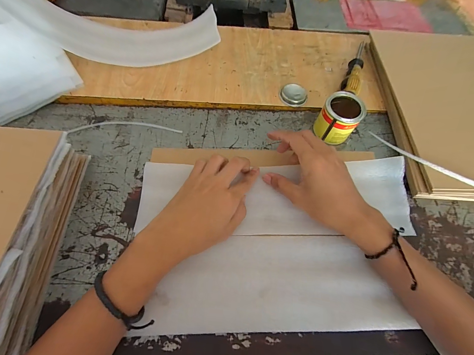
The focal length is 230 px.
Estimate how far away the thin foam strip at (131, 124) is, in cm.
36.4
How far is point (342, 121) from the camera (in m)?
0.326
